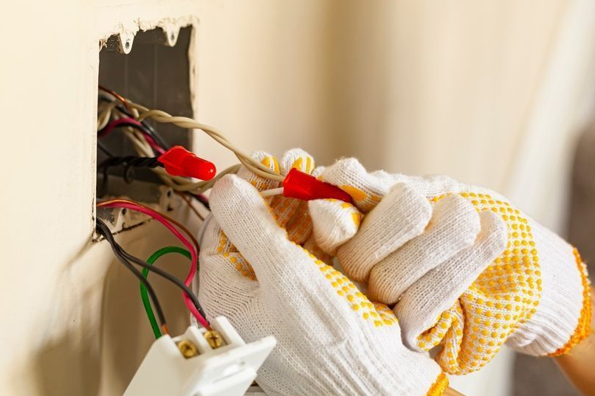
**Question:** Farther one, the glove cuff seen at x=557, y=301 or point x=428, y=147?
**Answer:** point x=428, y=147

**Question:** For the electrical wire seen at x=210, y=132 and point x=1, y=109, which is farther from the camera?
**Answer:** the electrical wire seen at x=210, y=132

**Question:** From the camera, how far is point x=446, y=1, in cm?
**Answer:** roughly 79.0 centimetres

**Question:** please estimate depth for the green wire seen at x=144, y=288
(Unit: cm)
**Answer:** roughly 53.6 centimetres

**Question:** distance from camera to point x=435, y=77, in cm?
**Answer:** roughly 80.4 centimetres

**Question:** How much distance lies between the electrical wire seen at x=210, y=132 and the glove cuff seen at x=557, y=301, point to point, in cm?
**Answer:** roughly 24.9 centimetres

